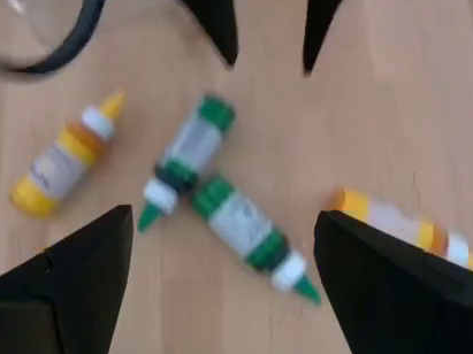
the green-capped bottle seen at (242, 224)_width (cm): 3.1
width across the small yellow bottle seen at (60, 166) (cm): 3.2
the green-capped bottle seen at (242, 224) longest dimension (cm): 11.8
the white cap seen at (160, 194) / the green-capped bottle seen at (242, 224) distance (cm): 6.4
